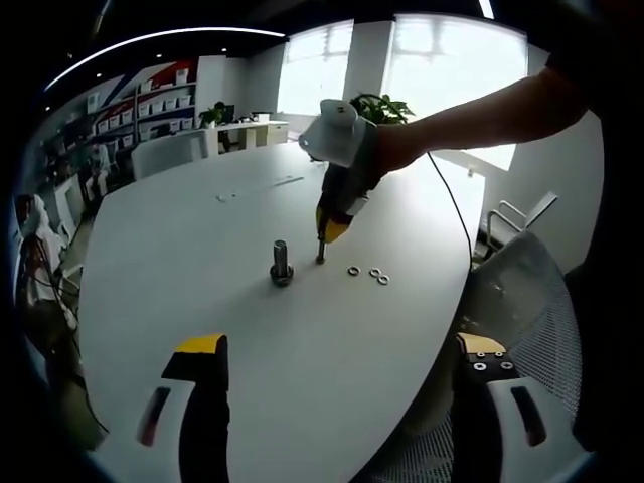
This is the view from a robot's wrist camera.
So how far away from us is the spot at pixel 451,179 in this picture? 107.5 cm
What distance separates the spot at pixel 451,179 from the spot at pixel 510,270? 95.8 cm
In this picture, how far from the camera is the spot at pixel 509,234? 125.8 cm
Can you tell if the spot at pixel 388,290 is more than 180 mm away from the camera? Yes
